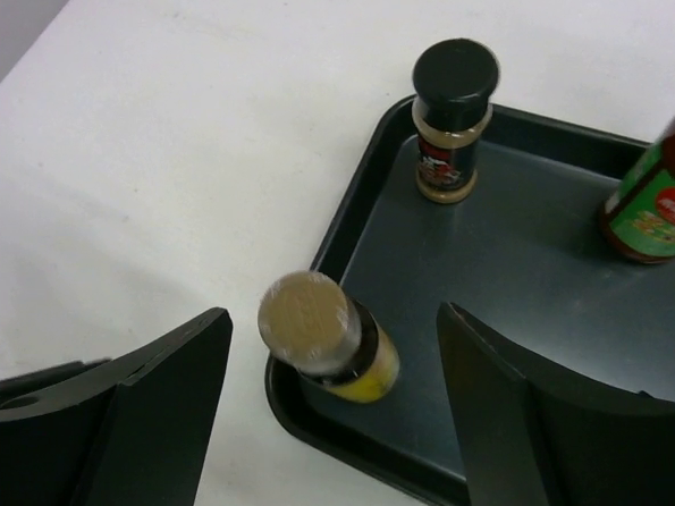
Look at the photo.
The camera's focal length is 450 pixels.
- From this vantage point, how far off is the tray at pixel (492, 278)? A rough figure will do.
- approximately 278 millimeters
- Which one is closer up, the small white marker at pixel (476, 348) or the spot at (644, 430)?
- This photo doesn't show any small white marker.
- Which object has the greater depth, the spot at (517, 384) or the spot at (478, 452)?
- the spot at (478, 452)
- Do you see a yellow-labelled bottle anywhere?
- yes
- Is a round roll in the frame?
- no
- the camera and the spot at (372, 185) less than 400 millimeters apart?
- yes
